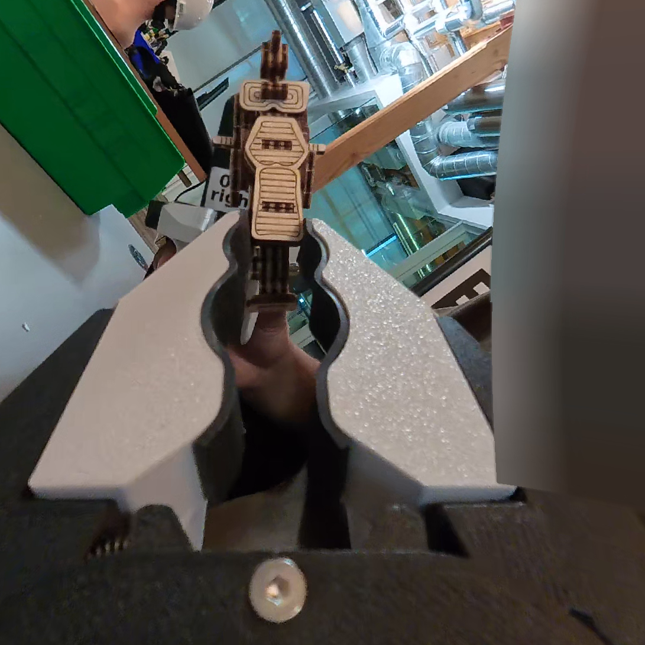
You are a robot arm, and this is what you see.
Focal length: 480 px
Estimate how far from the lens point column 383, row 87 is. Roughly is fine.
Answer:
approx. 4.08 m
Camera distance of point column 221, row 444? Roughly is fine.
Answer:
approx. 0.07 m
Work out how far point column 7, row 225 is from the camera's viewpoint. Roughly is fine.
Answer:
approx. 0.26 m
Estimate the real-world distance between point column 101, row 538 and point column 204, row 436. Roughly is fine.
Answer:
approx. 0.02 m
Looking at this photo, what's the depth of point column 60, row 221? Roughly is fine.
Answer:
approx. 0.34 m
Measure point column 123, row 336 to point column 60, row 221, straight line. Roughly is fine.
Answer:
approx. 0.31 m
Judge whether point column 101, row 538 lies more than 0.03 m away from the camera. Reply YES or NO.
Answer:
YES
depth of point column 123, row 336
Roughly is fine.
Answer:
approx. 0.09 m
